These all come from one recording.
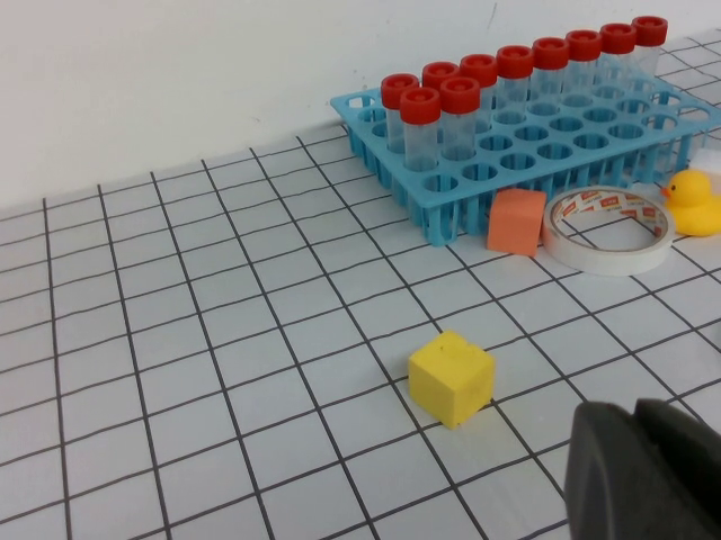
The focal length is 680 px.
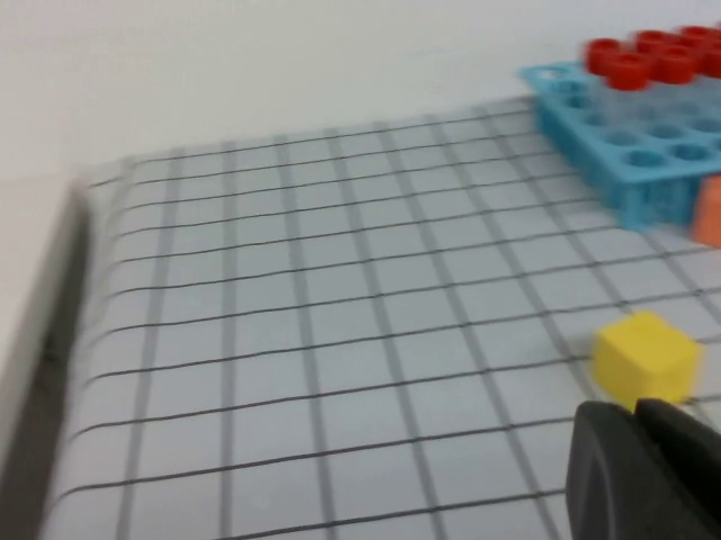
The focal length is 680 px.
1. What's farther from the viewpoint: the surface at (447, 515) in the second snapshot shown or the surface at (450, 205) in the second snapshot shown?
the surface at (450, 205) in the second snapshot shown
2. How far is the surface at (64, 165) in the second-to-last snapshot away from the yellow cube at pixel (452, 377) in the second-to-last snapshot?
approximately 16.7 inches
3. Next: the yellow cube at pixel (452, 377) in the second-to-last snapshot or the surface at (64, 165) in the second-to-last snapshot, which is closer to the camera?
the yellow cube at pixel (452, 377) in the second-to-last snapshot
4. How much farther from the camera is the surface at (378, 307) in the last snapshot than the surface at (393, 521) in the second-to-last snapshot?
3.4 inches
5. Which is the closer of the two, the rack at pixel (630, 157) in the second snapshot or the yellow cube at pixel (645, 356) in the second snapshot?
the yellow cube
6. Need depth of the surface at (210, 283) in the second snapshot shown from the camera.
approximately 18.3 inches
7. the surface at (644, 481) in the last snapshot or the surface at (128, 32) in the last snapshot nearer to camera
the surface at (644, 481) in the last snapshot
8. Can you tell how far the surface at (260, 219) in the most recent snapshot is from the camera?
approximately 20.8 inches
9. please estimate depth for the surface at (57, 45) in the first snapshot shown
approximately 22.0 inches
